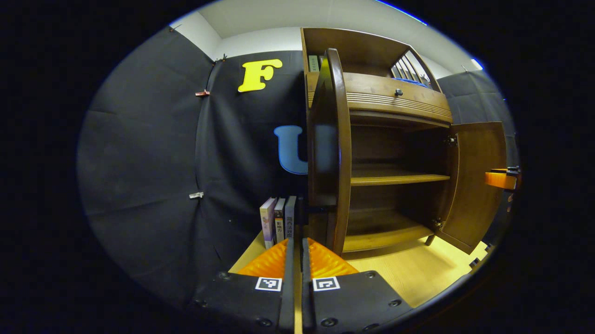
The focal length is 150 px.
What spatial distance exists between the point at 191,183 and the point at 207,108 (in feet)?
1.810

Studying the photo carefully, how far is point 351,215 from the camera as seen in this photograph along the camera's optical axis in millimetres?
738

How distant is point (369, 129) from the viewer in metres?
0.680

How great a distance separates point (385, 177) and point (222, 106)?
38.29 inches

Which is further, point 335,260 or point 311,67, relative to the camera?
point 311,67

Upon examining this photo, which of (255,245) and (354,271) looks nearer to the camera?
(354,271)

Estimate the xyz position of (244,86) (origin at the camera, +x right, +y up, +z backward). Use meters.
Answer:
(-0.340, 0.619, -0.778)

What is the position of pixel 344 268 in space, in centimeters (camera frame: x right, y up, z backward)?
(3.1, -7.3, -7.3)

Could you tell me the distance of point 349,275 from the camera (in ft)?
0.197

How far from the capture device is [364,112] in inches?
14.24

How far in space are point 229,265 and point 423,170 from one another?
4.798ft

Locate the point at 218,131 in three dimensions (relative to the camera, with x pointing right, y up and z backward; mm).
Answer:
(-487, 272, -804)

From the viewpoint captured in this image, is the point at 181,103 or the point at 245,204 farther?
the point at 245,204

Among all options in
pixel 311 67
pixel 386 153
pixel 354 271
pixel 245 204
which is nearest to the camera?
pixel 354 271

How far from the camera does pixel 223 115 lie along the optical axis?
791mm

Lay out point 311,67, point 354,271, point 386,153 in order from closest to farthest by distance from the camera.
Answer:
point 354,271 → point 311,67 → point 386,153

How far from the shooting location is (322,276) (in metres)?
0.065

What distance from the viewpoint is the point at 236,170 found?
2.801 feet

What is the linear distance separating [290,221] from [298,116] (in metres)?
0.636

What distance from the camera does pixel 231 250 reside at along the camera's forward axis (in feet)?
2.997

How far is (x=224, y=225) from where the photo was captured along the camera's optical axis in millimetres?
878

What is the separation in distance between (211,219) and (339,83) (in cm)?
103.9

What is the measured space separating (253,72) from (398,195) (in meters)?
1.273
